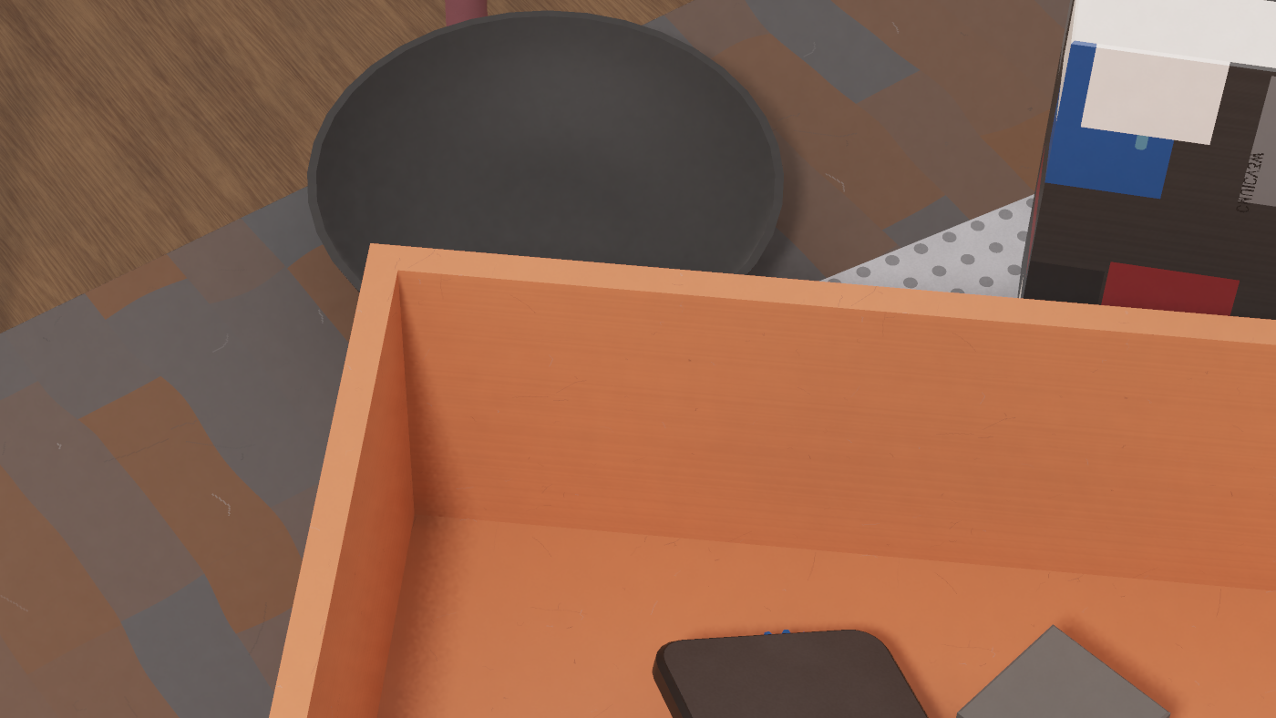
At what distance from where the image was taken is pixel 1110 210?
2.856 feet

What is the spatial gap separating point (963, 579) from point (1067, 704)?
0.292 ft

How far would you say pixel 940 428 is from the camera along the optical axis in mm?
844

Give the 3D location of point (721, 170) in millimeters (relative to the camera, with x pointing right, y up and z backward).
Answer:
(29, 66, -981)

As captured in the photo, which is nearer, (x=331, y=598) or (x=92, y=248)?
(x=331, y=598)

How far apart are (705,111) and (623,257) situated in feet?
0.201

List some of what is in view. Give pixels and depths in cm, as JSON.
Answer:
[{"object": "bowl", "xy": [548, 149], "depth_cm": 100.5}]

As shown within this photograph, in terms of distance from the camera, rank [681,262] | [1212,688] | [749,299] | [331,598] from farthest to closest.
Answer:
[681,262], [1212,688], [749,299], [331,598]

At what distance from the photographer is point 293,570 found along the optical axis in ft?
2.924

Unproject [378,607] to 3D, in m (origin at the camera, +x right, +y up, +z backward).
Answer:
(-0.077, -0.074, -0.834)

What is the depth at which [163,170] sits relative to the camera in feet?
6.795

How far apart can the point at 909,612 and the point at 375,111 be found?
0.263m

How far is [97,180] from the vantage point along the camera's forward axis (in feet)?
6.769

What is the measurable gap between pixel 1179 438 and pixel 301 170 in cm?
131.3

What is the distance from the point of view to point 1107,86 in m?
0.832

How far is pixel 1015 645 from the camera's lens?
0.874 metres

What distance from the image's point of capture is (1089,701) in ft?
2.656

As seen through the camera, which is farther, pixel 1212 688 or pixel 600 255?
pixel 600 255
